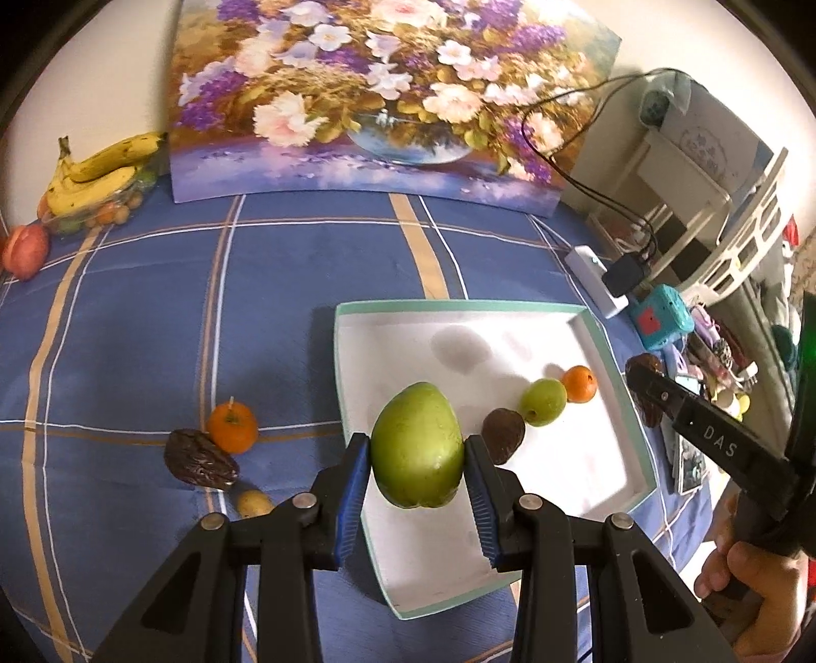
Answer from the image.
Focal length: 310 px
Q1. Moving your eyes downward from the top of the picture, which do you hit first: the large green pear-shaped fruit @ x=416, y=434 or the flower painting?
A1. The flower painting

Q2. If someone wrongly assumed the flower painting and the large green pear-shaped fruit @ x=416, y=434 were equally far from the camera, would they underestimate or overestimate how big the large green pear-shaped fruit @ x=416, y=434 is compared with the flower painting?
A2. Overestimate

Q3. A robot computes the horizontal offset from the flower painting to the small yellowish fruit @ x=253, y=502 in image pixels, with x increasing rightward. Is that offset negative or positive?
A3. Negative

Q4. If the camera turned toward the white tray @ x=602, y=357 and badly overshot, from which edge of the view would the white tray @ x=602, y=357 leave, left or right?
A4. Left

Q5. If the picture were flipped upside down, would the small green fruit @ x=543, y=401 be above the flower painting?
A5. Yes

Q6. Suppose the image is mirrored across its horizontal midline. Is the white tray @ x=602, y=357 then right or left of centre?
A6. Right

